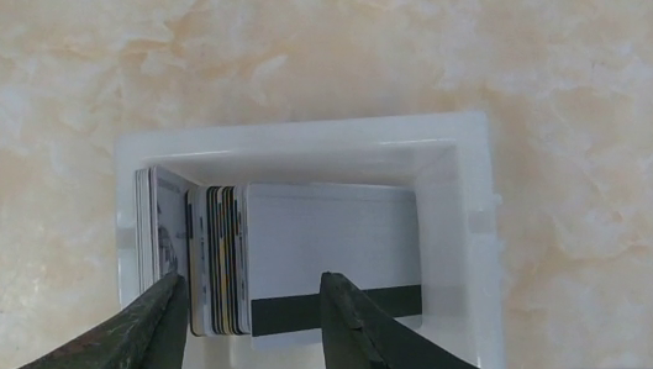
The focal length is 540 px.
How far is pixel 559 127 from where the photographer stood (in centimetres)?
25.3

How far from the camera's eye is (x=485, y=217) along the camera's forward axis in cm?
17.0

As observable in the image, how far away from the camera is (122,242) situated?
163 millimetres

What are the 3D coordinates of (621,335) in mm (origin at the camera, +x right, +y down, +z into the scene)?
(128, 66, 243)

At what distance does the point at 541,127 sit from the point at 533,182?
0.082 ft

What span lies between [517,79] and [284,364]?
0.168m

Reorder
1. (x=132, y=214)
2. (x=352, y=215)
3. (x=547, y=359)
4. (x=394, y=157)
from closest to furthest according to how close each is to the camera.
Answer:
(x=132, y=214) → (x=394, y=157) → (x=352, y=215) → (x=547, y=359)

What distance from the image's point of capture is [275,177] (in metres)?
0.192

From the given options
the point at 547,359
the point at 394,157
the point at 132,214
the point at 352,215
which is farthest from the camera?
the point at 547,359

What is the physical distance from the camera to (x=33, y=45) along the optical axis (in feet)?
0.834

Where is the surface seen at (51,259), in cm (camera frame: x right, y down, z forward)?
(-13.2, 3.6, 24.2)

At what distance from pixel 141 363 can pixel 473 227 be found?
0.371ft

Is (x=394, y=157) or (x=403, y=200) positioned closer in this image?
(x=394, y=157)

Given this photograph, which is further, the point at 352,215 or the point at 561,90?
the point at 561,90

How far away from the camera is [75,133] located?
0.818ft

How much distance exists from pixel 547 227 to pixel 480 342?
0.328 feet

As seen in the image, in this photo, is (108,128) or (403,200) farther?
(108,128)

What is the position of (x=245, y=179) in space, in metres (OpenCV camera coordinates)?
(-0.029, -0.002, 0.189)

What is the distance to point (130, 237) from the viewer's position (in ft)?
0.531

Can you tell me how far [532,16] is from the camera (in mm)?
259

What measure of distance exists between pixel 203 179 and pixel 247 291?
42 millimetres

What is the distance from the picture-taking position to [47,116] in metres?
0.250

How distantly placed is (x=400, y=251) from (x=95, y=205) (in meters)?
0.143
